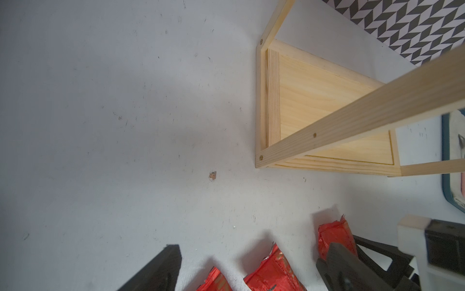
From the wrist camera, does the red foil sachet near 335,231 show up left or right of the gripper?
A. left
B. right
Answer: B.
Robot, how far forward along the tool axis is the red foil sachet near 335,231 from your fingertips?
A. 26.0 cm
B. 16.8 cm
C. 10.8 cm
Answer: C.
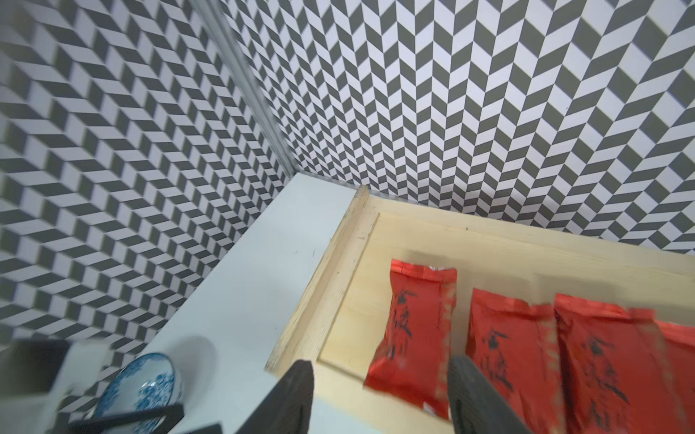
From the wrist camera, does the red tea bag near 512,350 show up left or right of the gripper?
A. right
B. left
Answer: A.
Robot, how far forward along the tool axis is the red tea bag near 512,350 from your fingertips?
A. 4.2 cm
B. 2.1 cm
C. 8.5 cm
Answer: A.
